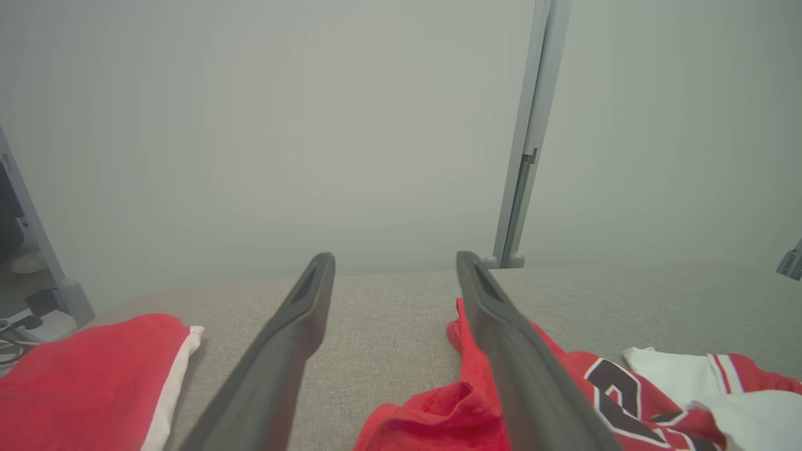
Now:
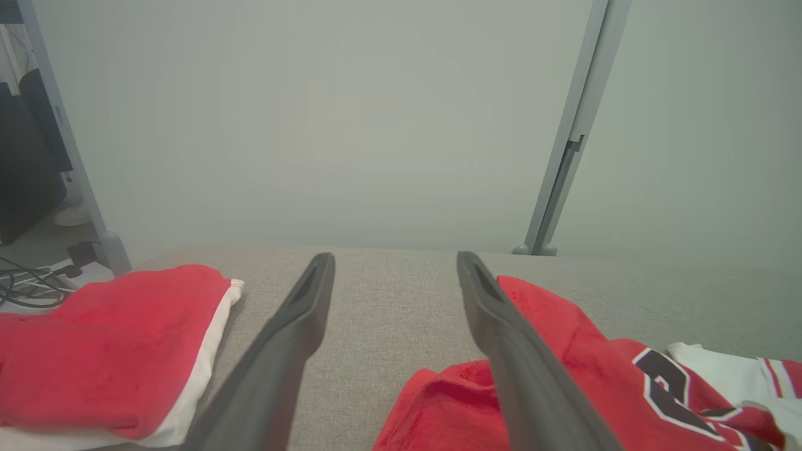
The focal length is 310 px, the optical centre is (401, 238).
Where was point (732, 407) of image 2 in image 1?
[679, 410]
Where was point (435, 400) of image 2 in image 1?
[392, 438]
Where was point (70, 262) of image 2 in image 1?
[29, 312]
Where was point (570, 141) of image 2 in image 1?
[525, 155]
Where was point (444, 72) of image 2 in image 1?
[399, 99]
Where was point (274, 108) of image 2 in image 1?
[233, 143]
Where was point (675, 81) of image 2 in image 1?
[616, 93]
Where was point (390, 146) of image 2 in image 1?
[352, 172]
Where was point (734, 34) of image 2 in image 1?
[665, 45]
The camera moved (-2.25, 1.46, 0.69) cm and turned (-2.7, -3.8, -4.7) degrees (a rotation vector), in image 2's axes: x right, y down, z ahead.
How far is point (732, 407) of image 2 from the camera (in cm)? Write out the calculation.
Same point in image 1: (679, 410)
Lens distortion: too large to triangulate
Depth by eye ≈ 18.8 cm
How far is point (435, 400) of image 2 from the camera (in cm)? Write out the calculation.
Same point in image 1: (392, 438)
Lens distortion: small
With the camera's turn undone = (392, 438) rotated by (2.7, 3.8, 4.7) degrees = (397, 417)
Parallax in x = 397 − 435 = -38 px
Pixels from centre = 397 − 401 = -4 px
Depth = (focal length × move right − pixels from centre × move ahead) ÷ parallax = (310 × (-2.25) − (-4) × 0.69) ÷ (-38) = (-697.5 − (-2.76)) ÷ (-38) = -694.74 ÷ (-38) = 18.3 cm
